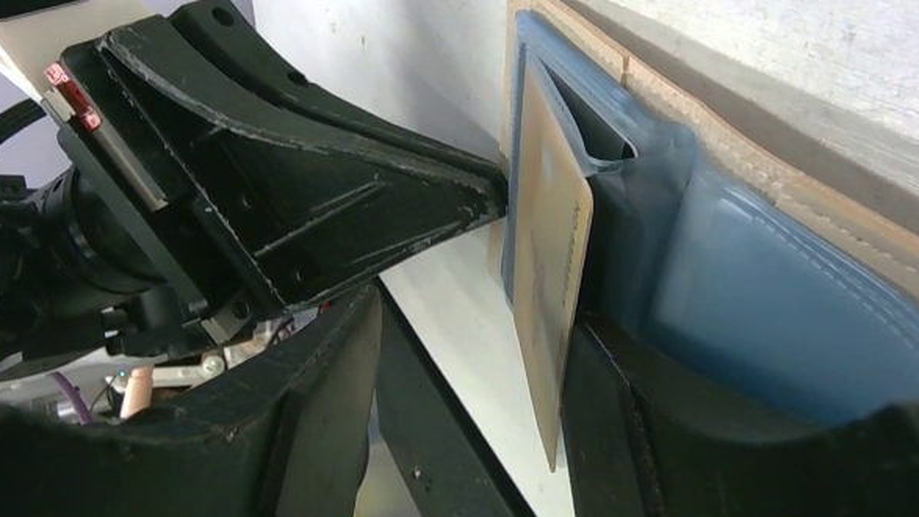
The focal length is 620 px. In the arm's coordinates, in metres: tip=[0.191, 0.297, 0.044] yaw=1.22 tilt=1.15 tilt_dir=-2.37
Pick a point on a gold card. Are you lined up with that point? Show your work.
Gold card: at (555, 195)
Where the gripper would land if it went straight down: (536, 281)
Error right in the image ~ 0.008 m
Error up in the image ~ 0.027 m
Image right, in the arm's axes = (cos(yaw), sin(yaw)) = (cos(1.22), sin(1.22)) = (0.344, 0.939)
Image up, in the arm's axes = (-sin(yaw), cos(yaw)) = (-0.939, 0.344)
Move = error right * image right + error up * image up = 0.008 * (0.344, 0.939) + 0.027 * (-0.939, 0.344) = (-0.023, 0.017) m
New position = tip + move = (0.191, 0.297) + (-0.023, 0.017) = (0.168, 0.314) m
Distance to move = sqrt((-0.023)**2 + 0.017**2) = 0.029 m
Lined up (within 0.02 m)? 0.029 >= 0.02, so no
